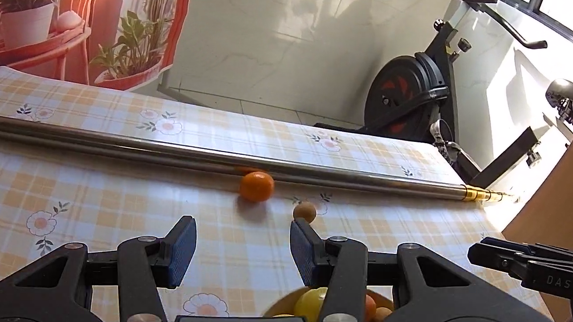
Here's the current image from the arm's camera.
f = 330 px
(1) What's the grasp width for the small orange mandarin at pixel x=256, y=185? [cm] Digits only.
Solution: 3.9
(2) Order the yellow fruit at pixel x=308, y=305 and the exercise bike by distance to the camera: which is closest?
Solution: yellow fruit
